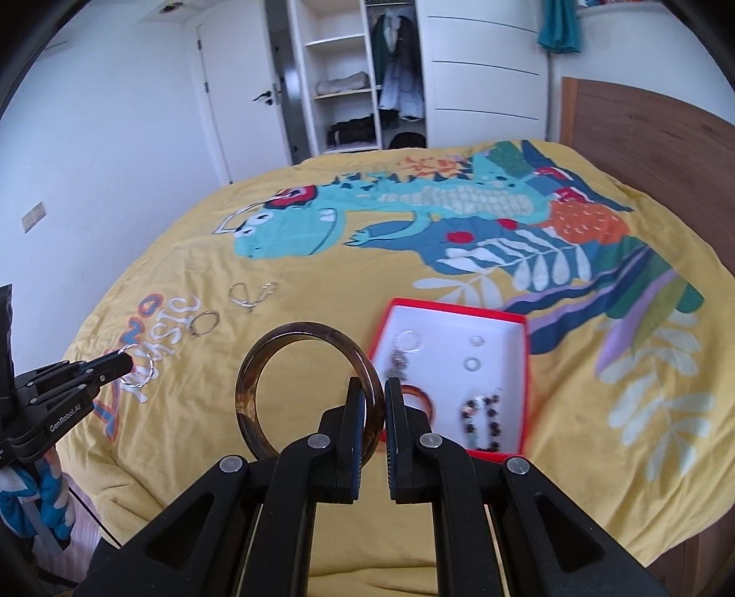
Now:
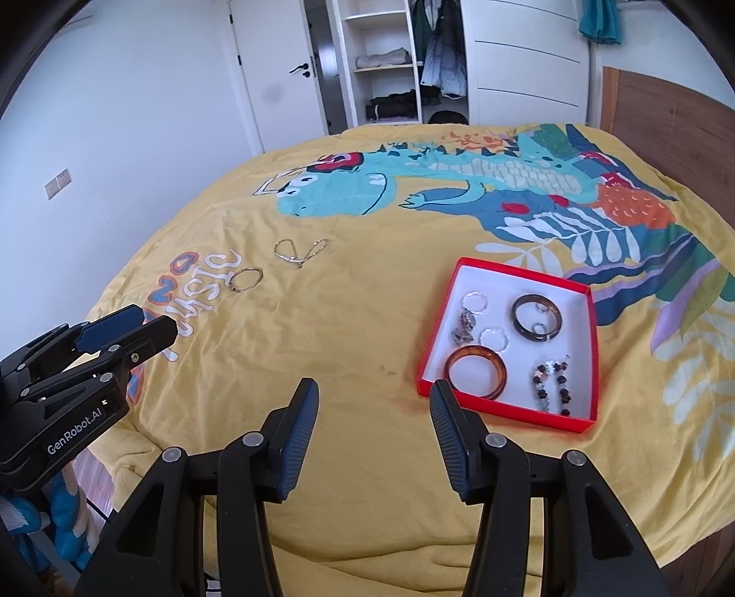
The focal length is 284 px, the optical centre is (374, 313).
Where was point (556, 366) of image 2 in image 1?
[486, 400]
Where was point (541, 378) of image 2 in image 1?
[470, 413]
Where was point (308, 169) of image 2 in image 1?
[265, 205]
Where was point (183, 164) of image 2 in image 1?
[152, 195]
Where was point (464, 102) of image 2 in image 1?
[422, 124]
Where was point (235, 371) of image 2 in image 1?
[196, 413]
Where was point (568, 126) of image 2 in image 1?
[523, 143]
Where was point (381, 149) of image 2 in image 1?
[335, 182]
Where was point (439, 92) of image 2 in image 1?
[397, 116]
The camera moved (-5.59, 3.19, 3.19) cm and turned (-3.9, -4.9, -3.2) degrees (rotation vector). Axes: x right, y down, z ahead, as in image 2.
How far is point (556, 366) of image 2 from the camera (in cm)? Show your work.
Same point in image 1: (486, 400)
Lens distortion: too large to triangulate
Estimated depth ≈ 28.7 cm
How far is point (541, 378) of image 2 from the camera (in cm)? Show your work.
Same point in image 1: (470, 413)
Lens distortion: too large to triangulate
Estimated depth ≈ 28.6 cm
